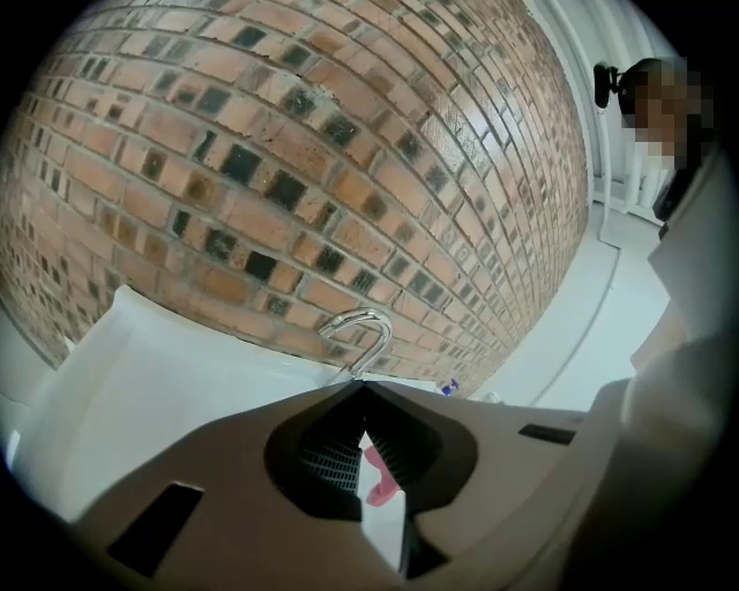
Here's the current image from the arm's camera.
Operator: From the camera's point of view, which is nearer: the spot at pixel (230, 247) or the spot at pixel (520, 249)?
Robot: The spot at pixel (230, 247)
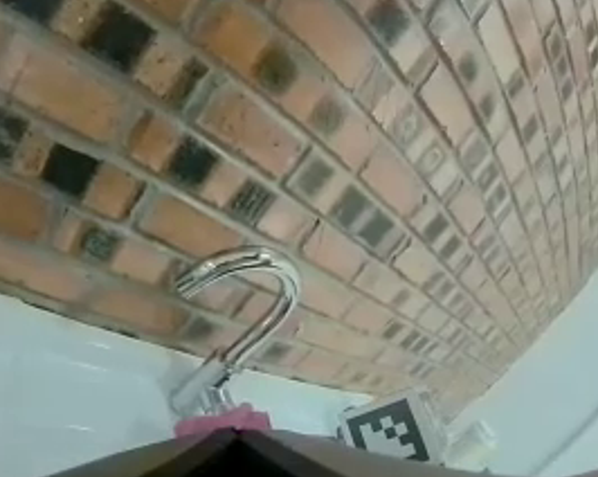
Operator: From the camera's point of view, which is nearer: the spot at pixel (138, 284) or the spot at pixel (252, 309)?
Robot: The spot at pixel (138, 284)
